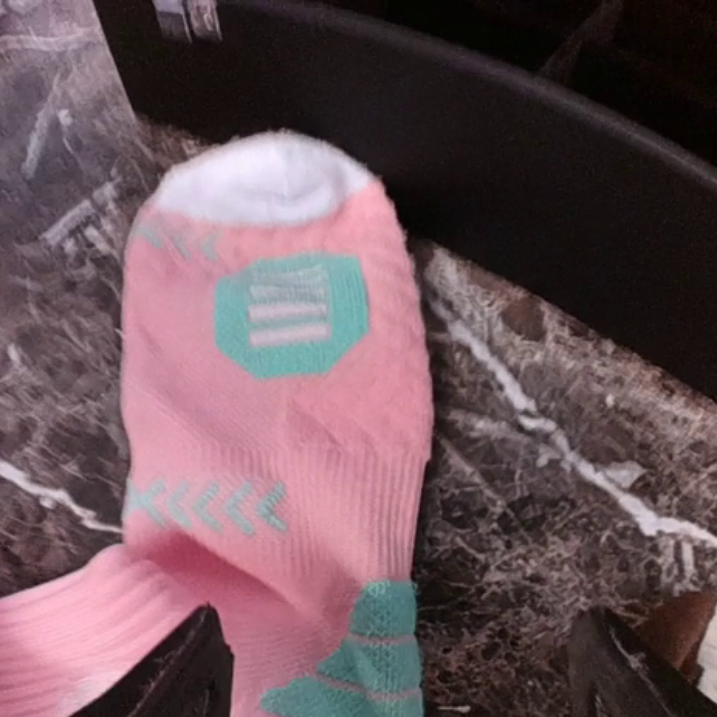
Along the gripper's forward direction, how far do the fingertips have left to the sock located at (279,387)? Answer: The sock located at (279,387) is 63 millimetres ahead.
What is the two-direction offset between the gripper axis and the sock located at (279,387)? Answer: It's 33 millimetres left and 23 millimetres up.
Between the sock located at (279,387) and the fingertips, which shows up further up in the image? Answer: In the image, the sock located at (279,387) appears further up.
